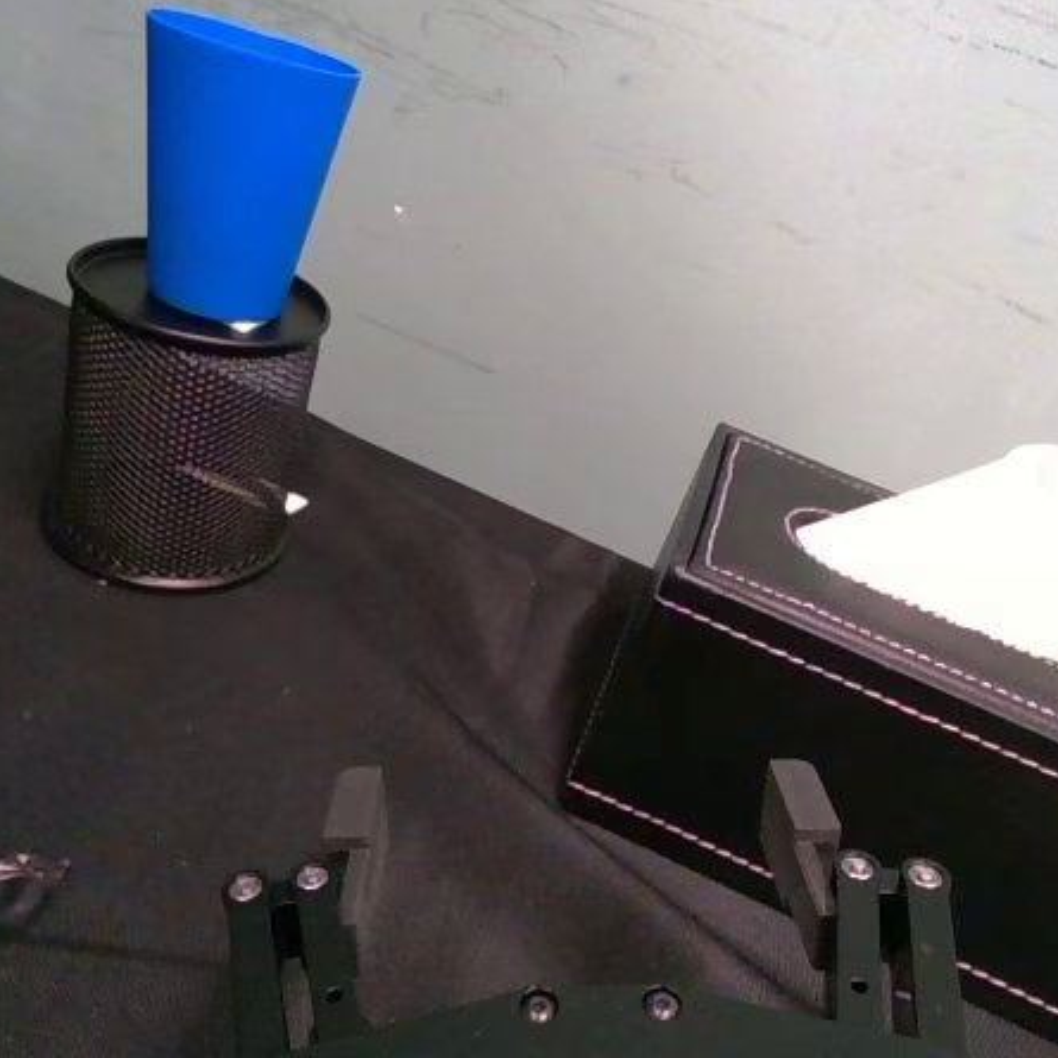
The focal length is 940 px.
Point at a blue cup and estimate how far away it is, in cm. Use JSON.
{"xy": [248, 105], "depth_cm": 25.9}
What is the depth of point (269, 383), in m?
0.297
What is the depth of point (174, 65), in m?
0.257
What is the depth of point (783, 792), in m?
0.152
